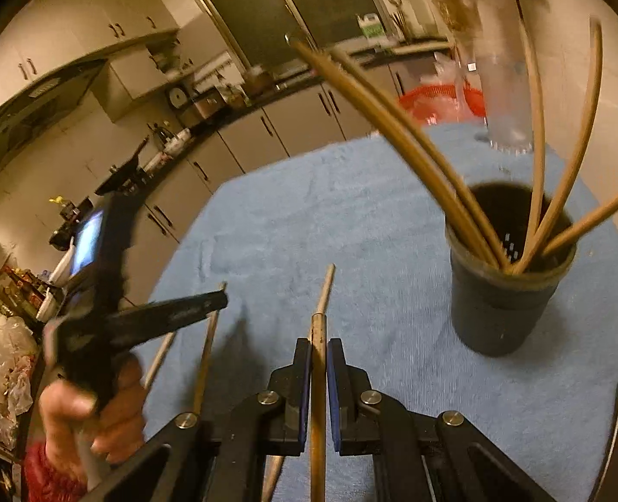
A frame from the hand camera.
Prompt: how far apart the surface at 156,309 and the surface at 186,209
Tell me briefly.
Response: The distance separating the surface at 156,309 and the surface at 186,209 is roughly 1243 millimetres.

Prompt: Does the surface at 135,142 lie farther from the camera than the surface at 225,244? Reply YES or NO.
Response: YES

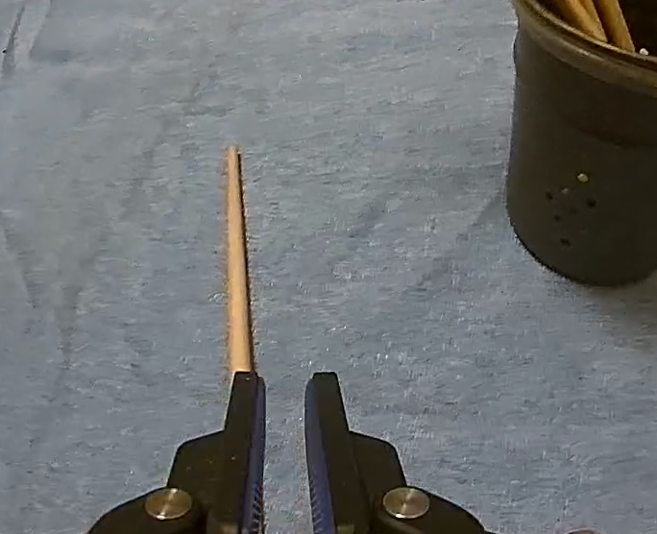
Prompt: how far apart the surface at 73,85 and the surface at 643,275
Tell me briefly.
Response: The distance separating the surface at 73,85 and the surface at 643,275 is roughly 314 millimetres.

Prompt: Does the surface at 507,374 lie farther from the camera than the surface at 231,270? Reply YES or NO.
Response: NO

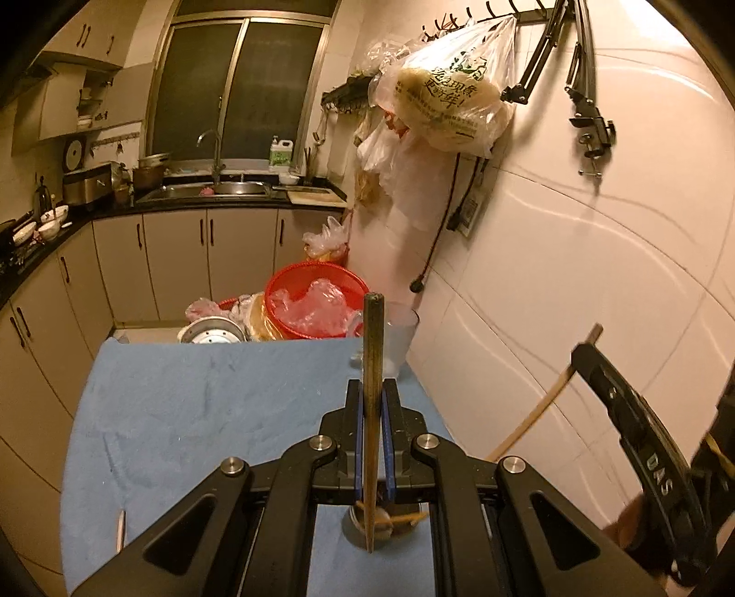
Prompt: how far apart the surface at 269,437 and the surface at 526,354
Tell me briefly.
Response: The distance separating the surface at 269,437 and the surface at 526,354 is roughly 458 millimetres.

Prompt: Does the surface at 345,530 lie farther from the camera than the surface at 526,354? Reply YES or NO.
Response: NO

